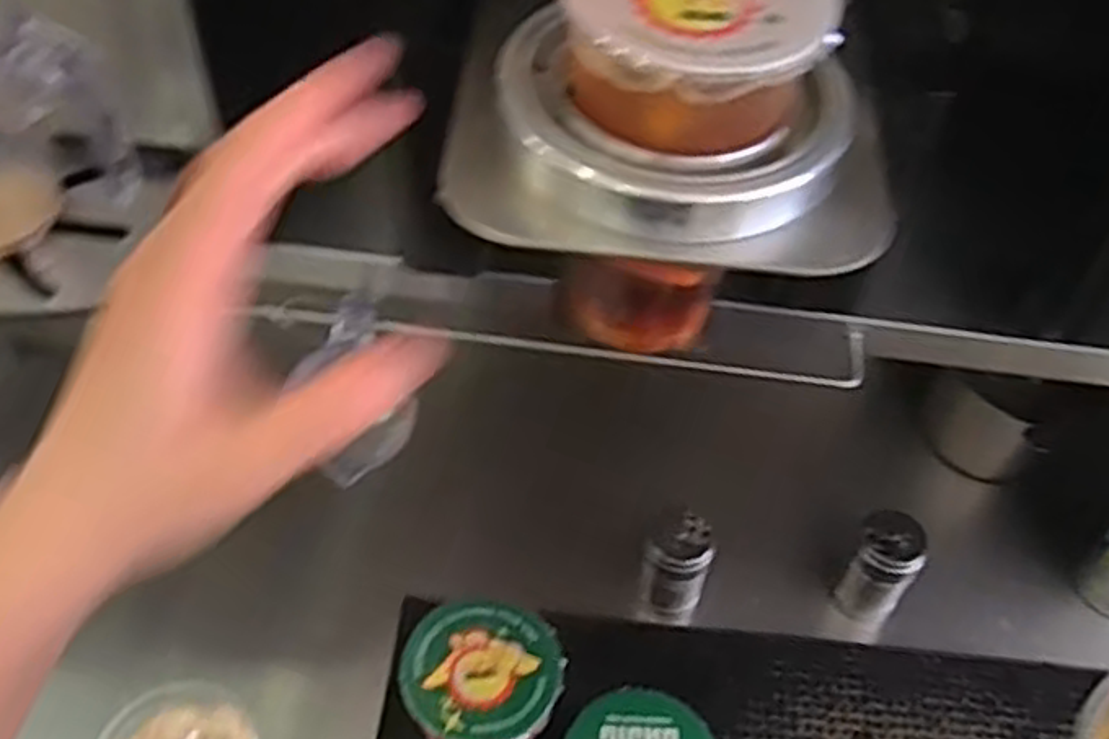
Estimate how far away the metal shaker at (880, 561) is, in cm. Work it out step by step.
Opposite edges: (906, 513), (858, 623)
Physical size: about 9.3 cm
Size in the image = sqrt((906 - 858)^2 + (623 - 513)^2) = 120 px
Focal length: about 1010 px
Depth = focal length * physical size / size in the image = 1010 * 9.3 / 120 = 78.3 cm
